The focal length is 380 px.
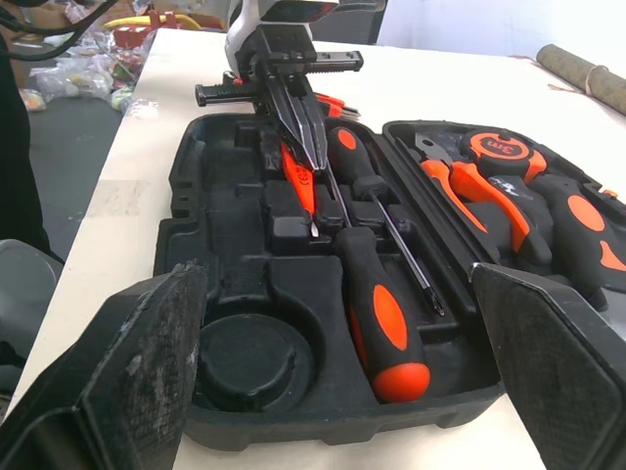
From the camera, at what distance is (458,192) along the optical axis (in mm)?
280

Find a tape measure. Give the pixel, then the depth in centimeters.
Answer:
[500, 148], 31.8 centimeters

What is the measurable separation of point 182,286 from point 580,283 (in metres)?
0.214

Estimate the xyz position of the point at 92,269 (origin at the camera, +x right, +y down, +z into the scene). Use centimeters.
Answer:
(-11.7, 2.1, 20.3)

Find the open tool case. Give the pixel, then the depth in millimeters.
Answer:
(211, 187), 258 millimeters

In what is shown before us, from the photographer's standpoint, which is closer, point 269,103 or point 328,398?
point 328,398

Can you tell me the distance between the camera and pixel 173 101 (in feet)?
1.307

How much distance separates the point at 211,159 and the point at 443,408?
22.7cm

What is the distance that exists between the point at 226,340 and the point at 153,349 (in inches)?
3.69

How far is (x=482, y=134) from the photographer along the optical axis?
0.338 meters

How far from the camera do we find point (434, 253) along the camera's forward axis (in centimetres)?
20.8

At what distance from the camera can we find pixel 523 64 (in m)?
0.802

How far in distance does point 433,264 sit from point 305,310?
7.9cm

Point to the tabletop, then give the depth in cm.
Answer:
[127,157], 29.8 cm

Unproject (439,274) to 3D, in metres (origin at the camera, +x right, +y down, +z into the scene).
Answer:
(0.066, 0.022, 0.198)

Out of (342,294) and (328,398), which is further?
(342,294)

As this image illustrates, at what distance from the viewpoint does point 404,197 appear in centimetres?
24.7

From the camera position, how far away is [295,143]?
25.8 centimetres

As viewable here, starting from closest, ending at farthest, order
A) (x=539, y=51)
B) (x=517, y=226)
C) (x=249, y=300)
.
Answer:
(x=249, y=300) → (x=517, y=226) → (x=539, y=51)

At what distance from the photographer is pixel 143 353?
0.201 ft
